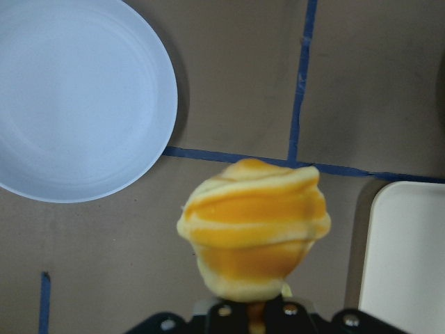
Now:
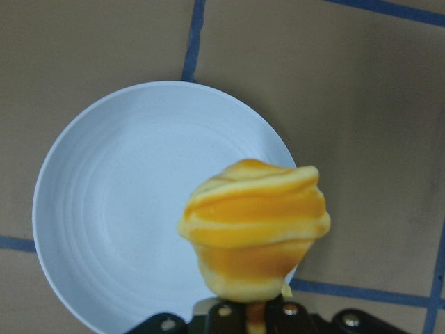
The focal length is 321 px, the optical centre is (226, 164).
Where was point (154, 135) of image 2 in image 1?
[45, 29]
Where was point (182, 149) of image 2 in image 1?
[69, 40]
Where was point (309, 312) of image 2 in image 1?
on the gripper
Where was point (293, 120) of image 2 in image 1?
[161, 14]
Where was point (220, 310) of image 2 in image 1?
on the gripper
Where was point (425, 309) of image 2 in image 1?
hidden
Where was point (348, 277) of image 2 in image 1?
[216, 145]
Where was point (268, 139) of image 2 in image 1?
[134, 26]
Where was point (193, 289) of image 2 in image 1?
[88, 156]
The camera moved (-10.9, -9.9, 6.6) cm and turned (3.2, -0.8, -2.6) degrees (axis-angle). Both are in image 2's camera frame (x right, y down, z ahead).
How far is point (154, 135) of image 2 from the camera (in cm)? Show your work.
Same point in image 1: (45, 29)
Lens distortion: small
With the camera's turn undone = (45, 29) rotated by (-3.2, 0.8, 2.6) degrees = (60, 43)
Shift in x = 60 - 154 = -94 px
Pixels from centre = 60 - 226 = -166 px
Depth = (focal length * move right - pixels from centre * move ahead) / shift = (321 * (-10.9) - (-166) * 6.6) / (-94) = (-3498.9 - (-1095.6)) / (-94) = -2403.3 / (-94) = 25.6 cm
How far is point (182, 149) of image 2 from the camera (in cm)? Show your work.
Same point in image 1: (69, 40)
Lens distortion: small
With the camera's turn undone = (69, 40) rotated by (-3.2, 0.8, 2.6) degrees = (83, 54)
Shift in x = 83 - 182 = -99 px
Pixels from centre = 83 - 226 = -143 px
Depth = (focal length * move right - pixels from centre * move ahead) / shift = (321 * (-10.9) - (-143) * 6.6) / (-99) = (-3498.9 - (-943.8)) / (-99) = -2555.1 / (-99) = 25.8 cm
